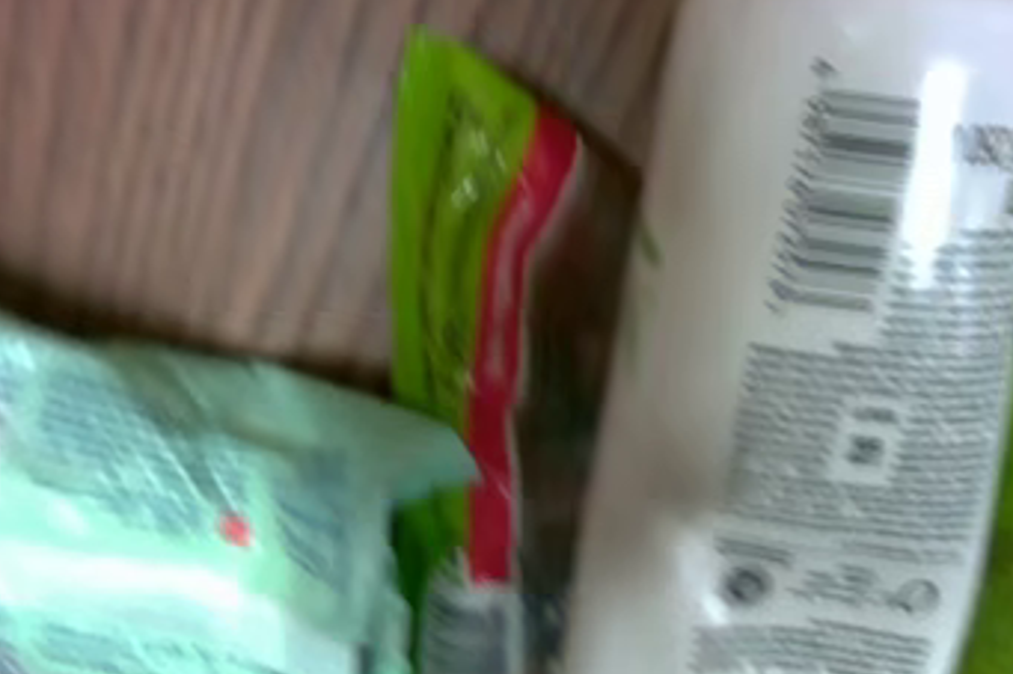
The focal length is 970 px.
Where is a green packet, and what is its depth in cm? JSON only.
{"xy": [132, 494], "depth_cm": 17.1}
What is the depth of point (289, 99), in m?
0.182
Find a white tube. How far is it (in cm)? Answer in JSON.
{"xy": [862, 81], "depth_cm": 11.6}
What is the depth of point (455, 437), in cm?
17.4
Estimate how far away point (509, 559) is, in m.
0.183
